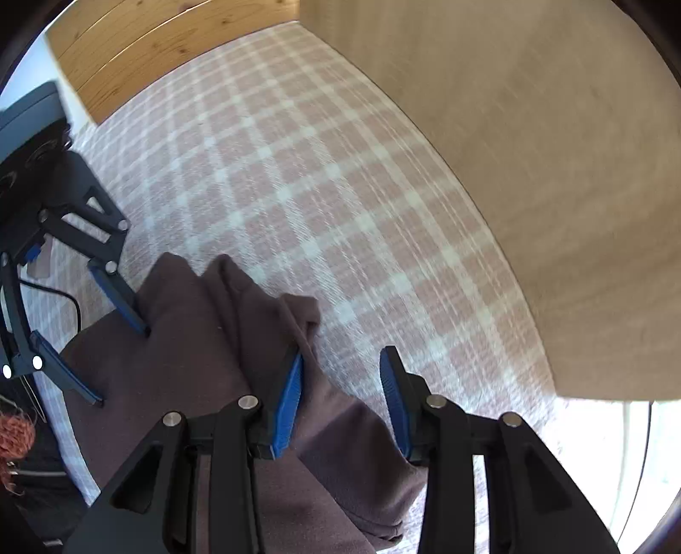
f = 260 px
How much farther into the scene does pixel (x=392, y=184) lie than pixel (x=187, y=425)? Answer in a sentence.
Compared with pixel (x=187, y=425), pixel (x=392, y=184) is farther from the lens by 16.6 cm.
How much farther into the scene does pixel (x=293, y=179) lie than pixel (x=255, y=427)? Answer in a sentence.
Compared with pixel (x=255, y=427), pixel (x=293, y=179) is farther from the lens by 16.8 cm.
How much farther into the scene does pixel (x=381, y=409) lie than pixel (x=219, y=436)? Answer in a sentence.
Compared with pixel (x=219, y=436), pixel (x=381, y=409) is farther from the lens by 13.4 cm.
Please tell me the depth of pixel (x=528, y=431) as seen from the camera. Answer in a sentence.
From the viewpoint of this photo, pixel (x=528, y=431) is 6.1 cm away.
Distance of pixel (x=528, y=431) relative to pixel (x=255, y=427)? Answer in a sentence.
Pixel (x=528, y=431) lies at a distance from pixel (x=255, y=427) of about 9.3 cm.
